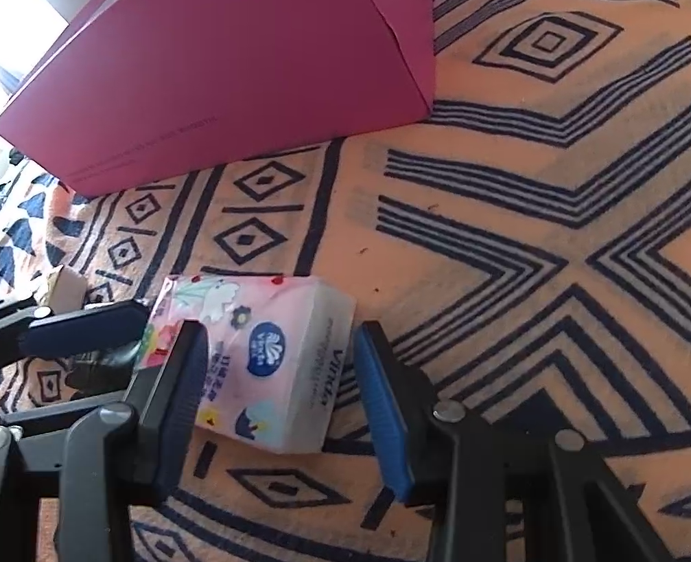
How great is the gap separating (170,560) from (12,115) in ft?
0.891

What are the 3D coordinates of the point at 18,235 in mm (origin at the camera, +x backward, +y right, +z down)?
(-360, -354, -40)

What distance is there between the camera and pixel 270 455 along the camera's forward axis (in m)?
0.131

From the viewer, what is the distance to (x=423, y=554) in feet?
0.314

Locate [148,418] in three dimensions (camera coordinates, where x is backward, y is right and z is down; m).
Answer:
(-0.076, -0.038, 0.029)

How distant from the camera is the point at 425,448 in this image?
0.078 m

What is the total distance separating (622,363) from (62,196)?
0.411 meters

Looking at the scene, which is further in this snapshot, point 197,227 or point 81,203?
point 81,203

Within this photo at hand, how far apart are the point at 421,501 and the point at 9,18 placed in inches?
112.65

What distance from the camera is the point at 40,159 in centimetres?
24.6

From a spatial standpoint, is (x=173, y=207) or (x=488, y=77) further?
(x=173, y=207)

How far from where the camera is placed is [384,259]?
0.146m

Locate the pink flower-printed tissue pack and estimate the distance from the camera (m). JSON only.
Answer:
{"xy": [258, 356], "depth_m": 0.119}

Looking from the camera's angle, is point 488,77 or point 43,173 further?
point 43,173

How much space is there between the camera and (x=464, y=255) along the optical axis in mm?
132

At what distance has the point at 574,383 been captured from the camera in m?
0.100

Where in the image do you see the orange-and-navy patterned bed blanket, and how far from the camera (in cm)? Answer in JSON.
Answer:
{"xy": [570, 222], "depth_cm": 11.8}

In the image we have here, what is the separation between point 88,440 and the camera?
65mm

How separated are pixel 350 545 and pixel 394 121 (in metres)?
0.155
